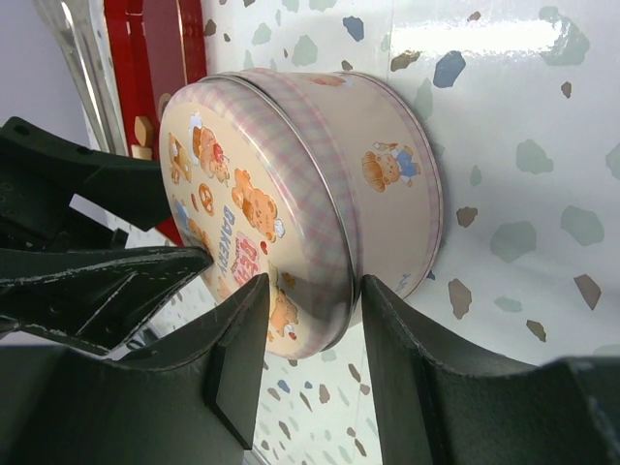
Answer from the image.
Of the spot at [498, 182] and the spot at [198, 204], the camera is farther from the spot at [198, 204].
Measured point to point, the spot at [226, 250] and the spot at [585, 132] are 14.9cm apart.
In this image, the depth of the spot at [226, 250] is roughly 17.8cm.
A straight line from the spot at [124, 213] to the spot at [494, 116] would be 22.7cm long.
Looking through the camera, the spot at [124, 213] is about 25.4cm away.
